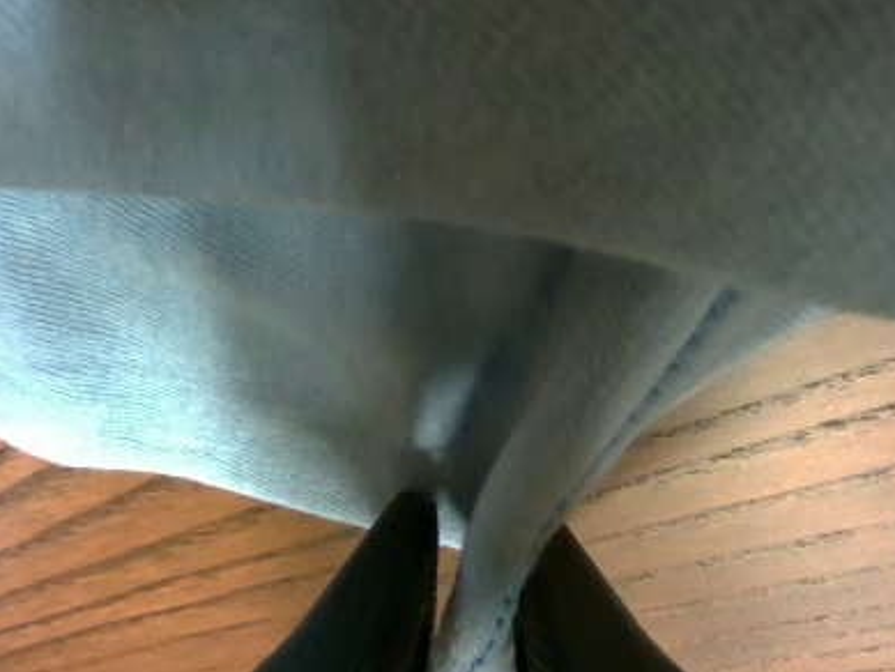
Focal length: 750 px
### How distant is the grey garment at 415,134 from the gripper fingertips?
Distance is 2.5 inches.

